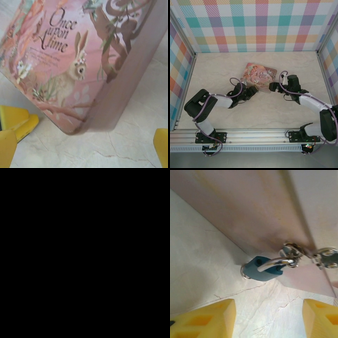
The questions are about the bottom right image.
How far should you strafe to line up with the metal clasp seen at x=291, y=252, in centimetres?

right 1.3 centimetres

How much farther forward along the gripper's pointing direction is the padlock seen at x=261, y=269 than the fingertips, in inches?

0.5 inches

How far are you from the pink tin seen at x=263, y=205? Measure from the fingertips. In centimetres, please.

6.5 centimetres

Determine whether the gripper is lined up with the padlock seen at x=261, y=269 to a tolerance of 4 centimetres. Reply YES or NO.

YES

